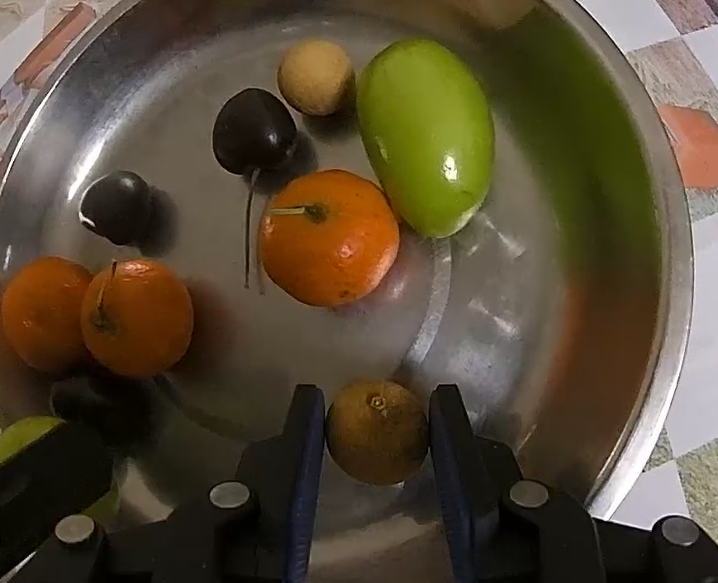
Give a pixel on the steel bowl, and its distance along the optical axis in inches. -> <676, 231>, 3.9 in
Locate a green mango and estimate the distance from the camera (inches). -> <428, 131>, 4.6 in
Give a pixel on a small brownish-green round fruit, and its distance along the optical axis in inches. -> <376, 430>, 4.4 in
